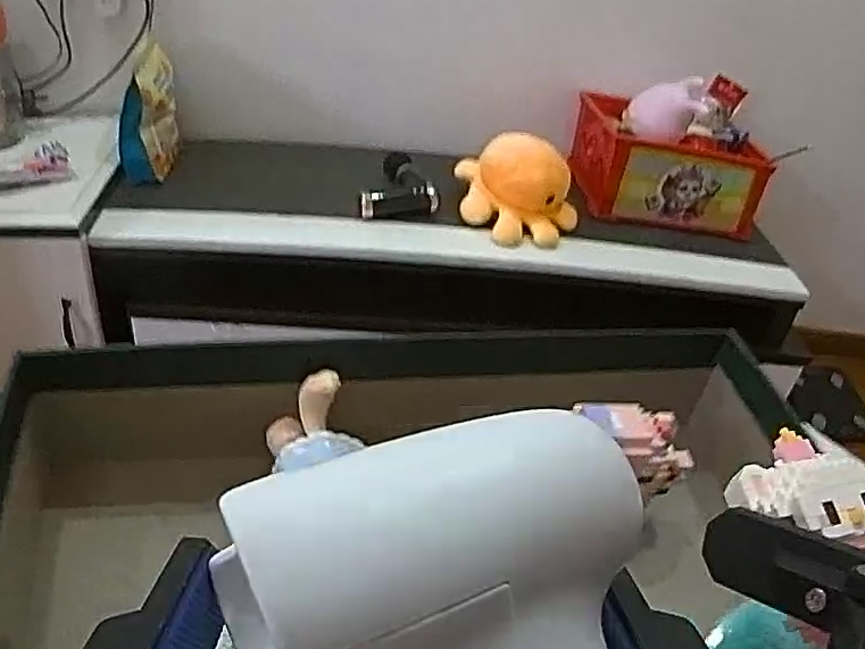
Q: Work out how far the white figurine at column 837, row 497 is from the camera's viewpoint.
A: 14.2 cm
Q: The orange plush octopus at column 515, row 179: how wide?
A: 16.6 cm
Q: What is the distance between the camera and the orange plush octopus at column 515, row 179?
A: 101.0 cm
